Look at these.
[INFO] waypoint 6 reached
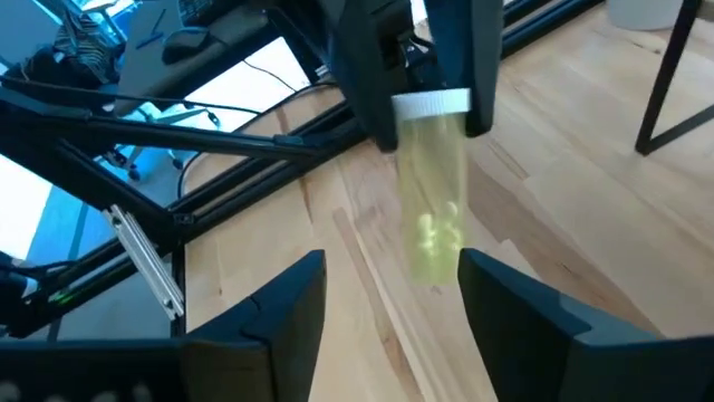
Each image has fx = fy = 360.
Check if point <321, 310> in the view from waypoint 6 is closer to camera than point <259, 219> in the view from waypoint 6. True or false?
True.
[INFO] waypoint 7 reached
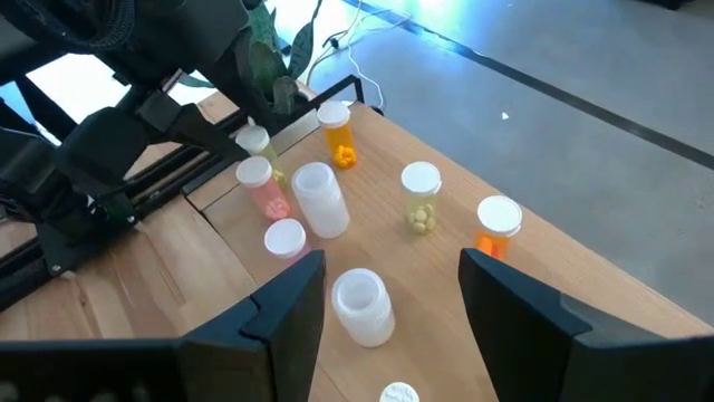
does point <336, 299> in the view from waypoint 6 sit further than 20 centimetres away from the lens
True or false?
True.
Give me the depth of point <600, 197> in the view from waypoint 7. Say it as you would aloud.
One hundred forty-one centimetres.
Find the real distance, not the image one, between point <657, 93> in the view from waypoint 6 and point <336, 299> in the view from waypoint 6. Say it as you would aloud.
Thirty-three centimetres.
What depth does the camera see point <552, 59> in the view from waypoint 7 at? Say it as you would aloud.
One hundred ninety-three centimetres.
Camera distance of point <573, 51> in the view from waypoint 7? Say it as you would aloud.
One hundred ninety-four centimetres.
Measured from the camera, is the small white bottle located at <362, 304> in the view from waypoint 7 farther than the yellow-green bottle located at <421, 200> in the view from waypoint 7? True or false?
False.
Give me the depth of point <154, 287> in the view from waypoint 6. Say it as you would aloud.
Forty-four centimetres.
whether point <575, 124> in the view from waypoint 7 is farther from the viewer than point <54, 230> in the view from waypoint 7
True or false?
True.
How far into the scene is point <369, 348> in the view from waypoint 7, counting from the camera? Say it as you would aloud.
Twenty-five centimetres.
